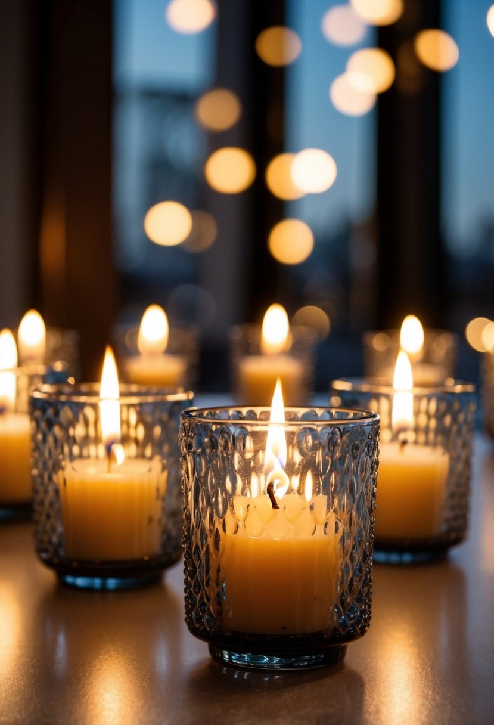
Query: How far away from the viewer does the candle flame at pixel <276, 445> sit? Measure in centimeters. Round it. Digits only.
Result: 51
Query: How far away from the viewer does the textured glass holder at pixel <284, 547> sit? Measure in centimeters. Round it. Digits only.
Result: 51
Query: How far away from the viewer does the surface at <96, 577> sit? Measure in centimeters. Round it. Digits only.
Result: 61
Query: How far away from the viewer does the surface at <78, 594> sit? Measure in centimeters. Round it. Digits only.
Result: 60
